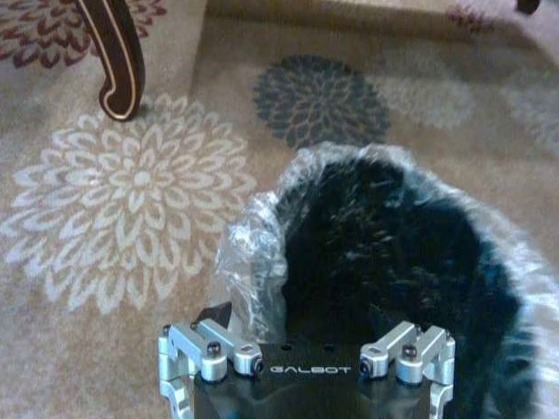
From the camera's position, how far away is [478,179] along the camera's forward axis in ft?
2.341

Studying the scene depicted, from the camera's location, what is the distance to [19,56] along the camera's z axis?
76.8cm

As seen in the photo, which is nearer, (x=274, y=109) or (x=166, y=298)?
(x=166, y=298)

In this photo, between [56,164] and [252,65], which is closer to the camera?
[56,164]

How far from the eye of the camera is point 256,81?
2.700 ft

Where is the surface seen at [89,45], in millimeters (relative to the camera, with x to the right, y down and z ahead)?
(-533, -345, 828)

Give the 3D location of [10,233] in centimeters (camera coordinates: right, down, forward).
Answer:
(-46.8, 3.2, 51.4)

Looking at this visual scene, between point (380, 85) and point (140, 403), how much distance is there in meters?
0.841

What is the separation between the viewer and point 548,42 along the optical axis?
116.6cm

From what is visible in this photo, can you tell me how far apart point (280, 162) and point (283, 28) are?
0.492 m

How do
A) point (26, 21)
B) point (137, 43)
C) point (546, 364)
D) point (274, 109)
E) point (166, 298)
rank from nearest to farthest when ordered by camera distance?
point (546, 364) < point (166, 298) < point (137, 43) < point (274, 109) < point (26, 21)

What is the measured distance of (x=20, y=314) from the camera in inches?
17.55

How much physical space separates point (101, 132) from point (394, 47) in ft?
3.013

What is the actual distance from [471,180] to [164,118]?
0.760m

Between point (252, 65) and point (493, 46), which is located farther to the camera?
point (493, 46)

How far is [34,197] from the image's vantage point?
55.7 cm

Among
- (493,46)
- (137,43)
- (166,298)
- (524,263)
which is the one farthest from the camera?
(493,46)

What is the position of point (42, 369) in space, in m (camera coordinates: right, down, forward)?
(-0.332, 0.168, 0.411)

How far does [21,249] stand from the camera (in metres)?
0.500

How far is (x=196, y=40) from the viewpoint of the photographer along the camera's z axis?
0.895m

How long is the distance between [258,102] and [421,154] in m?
0.433

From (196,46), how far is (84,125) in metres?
0.363

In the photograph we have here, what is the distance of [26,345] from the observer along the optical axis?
42.5 cm
